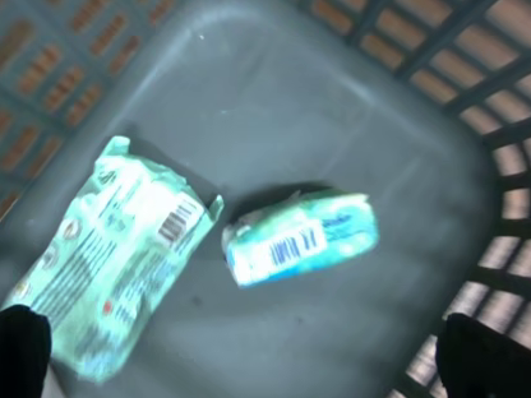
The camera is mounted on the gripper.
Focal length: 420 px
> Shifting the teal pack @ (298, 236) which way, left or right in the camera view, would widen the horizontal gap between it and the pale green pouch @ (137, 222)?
Right.
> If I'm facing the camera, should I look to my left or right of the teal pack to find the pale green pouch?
Right.
